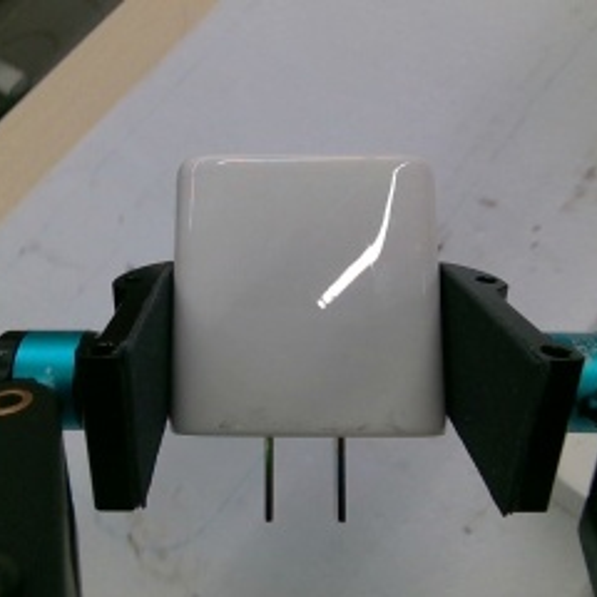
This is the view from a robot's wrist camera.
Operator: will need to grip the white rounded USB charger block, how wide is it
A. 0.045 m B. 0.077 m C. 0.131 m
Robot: A
